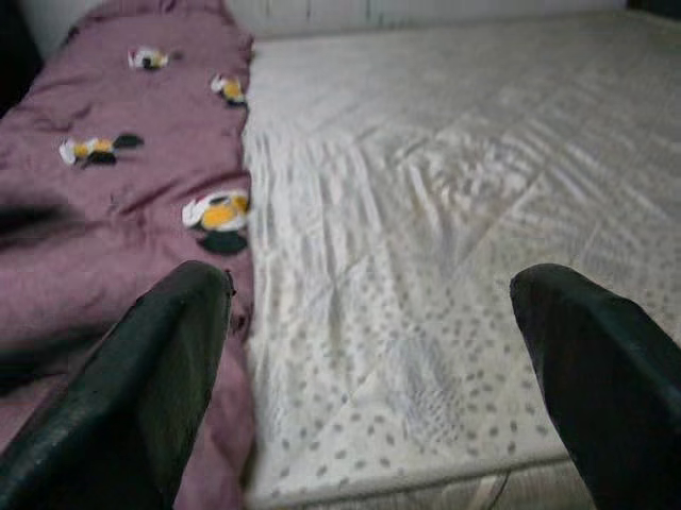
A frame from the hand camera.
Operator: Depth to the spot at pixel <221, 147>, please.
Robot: The depth is 0.699 m.
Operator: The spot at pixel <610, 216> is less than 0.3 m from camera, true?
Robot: Nope
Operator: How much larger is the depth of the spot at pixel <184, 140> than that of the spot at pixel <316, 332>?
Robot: Estimated 0.310 m.
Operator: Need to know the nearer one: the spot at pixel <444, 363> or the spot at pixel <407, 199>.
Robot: The closer one is the spot at pixel <444, 363>.
